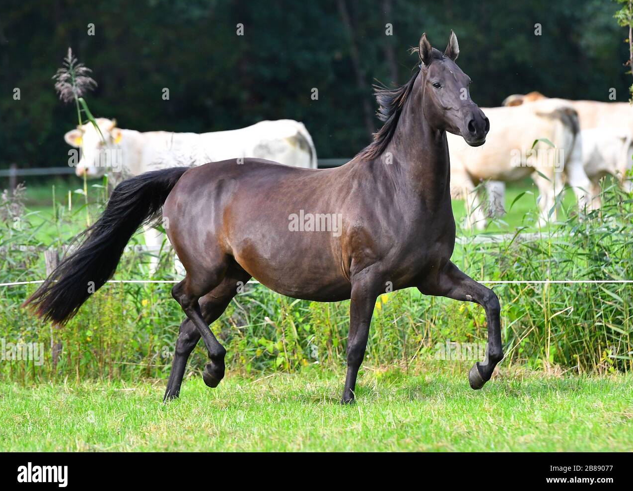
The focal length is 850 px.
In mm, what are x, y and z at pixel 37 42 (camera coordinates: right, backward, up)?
(-8782, -26887, 6398)

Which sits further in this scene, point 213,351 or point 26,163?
point 26,163

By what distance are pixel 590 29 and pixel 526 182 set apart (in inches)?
207

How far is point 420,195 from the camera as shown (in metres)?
5.11

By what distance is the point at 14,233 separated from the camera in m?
7.55

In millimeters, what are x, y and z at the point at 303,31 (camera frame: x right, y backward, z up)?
(-425, -28135, 7035)

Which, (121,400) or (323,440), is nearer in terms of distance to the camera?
(323,440)

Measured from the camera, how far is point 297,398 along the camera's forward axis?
222 inches

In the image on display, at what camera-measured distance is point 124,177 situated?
780 centimetres

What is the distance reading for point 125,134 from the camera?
12.0m

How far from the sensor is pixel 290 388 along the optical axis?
5979 millimetres

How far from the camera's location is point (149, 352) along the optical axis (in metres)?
6.82

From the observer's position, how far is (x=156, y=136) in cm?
1212

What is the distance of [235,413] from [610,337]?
9.63 feet

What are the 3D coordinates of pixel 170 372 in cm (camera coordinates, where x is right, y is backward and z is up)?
(-111, -649, -96)

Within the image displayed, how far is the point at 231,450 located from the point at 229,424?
55 cm

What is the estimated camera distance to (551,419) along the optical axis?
4.56 meters

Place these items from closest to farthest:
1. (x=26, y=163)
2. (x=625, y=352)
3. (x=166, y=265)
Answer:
(x=625, y=352)
(x=166, y=265)
(x=26, y=163)

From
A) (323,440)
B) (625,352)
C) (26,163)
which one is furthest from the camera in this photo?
(26,163)

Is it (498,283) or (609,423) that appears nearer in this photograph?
(609,423)

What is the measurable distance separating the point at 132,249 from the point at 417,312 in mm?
2498

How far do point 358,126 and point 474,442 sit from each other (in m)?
24.0

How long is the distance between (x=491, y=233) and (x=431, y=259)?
2609mm
